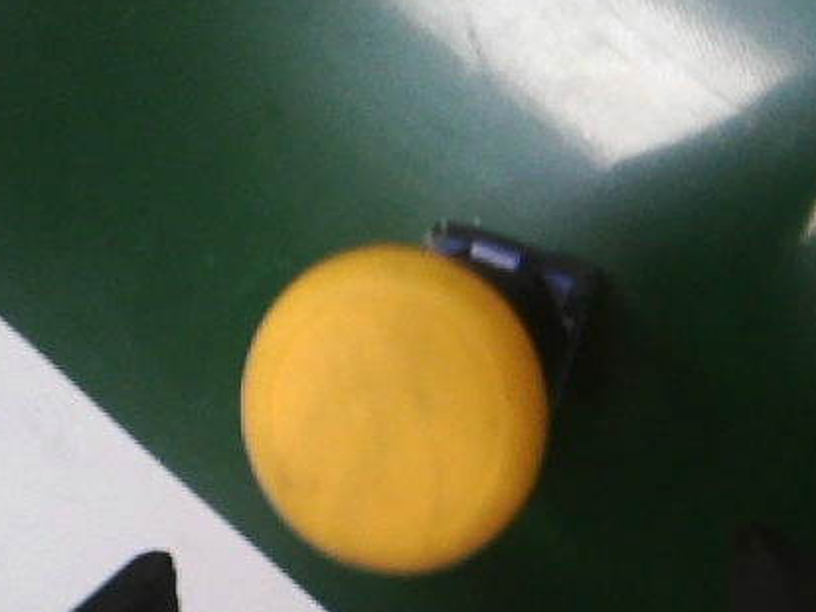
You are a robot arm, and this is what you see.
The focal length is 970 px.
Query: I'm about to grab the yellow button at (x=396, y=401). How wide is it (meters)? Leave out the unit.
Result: 0.035
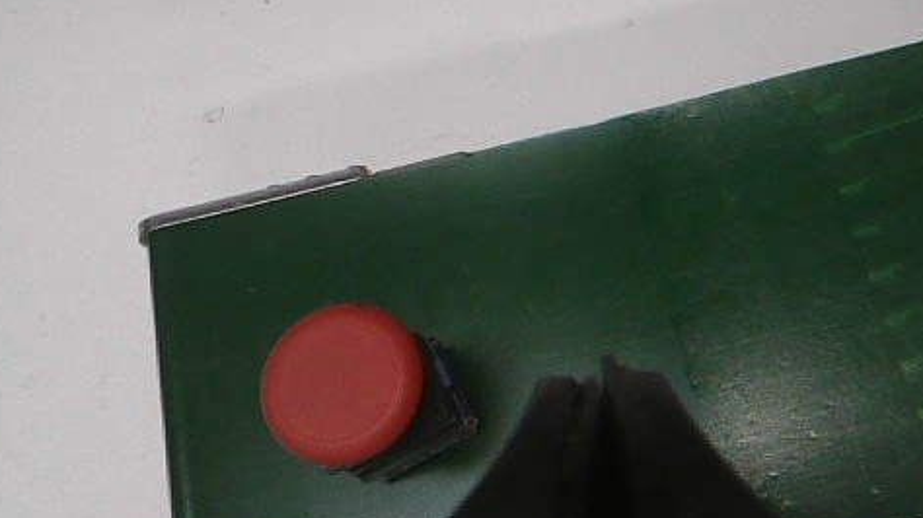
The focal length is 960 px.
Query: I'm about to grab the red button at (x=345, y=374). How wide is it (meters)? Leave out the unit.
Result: 0.042
